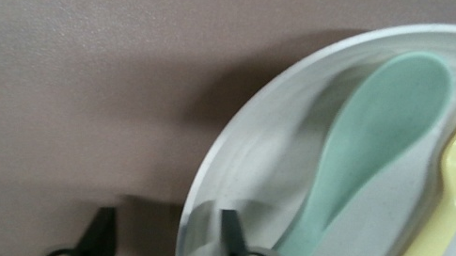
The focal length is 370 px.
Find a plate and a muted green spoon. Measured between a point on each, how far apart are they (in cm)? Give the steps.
Plate: pixel (257, 170), depth ≈ 15.5 cm
Muted green spoon: pixel (397, 104), depth ≈ 15.4 cm
Difference in the image plane ≈ 6.6 cm
Depth difference = 15.5 − 15.4 = 0.1 cm
Total distance = √(difference in the image plane² + depth difference²) = √(6.6² + 0.1²) = 6.6 cm
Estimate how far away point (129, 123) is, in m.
0.157
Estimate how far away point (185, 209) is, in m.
0.141
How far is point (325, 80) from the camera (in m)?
0.158
